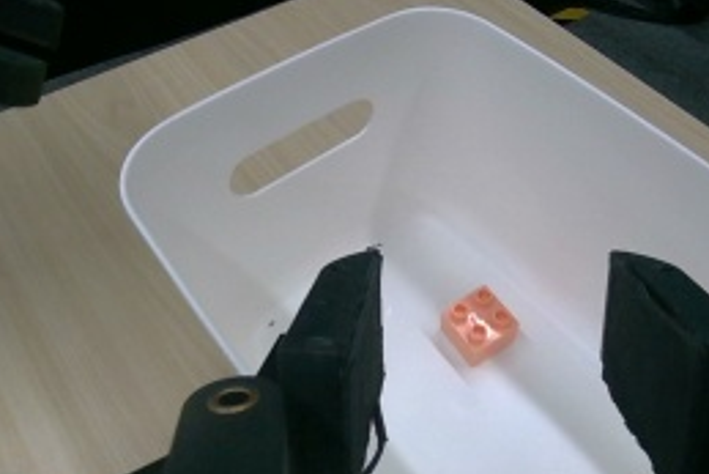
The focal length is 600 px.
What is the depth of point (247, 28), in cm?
50.2
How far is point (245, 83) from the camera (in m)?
0.242
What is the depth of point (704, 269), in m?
0.260
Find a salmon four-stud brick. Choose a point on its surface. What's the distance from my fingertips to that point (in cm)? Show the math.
Where the fingertips would meet: at (489, 291), depth: about 11.2 cm
Salmon four-stud brick: at (477, 321), depth: about 32.9 cm
Ahead = object depth - fingertip depth = 32.9 - 11.2 = 21.7 cm
Right of the fingertips: about 1.1 cm
Down from the fingertips: about 2.9 cm
Distance = sqrt(ahead^2 + right^2 + down^2) = sqrt(21.7^2 + 1.1^2 + 2.9^2) = 21.9 cm
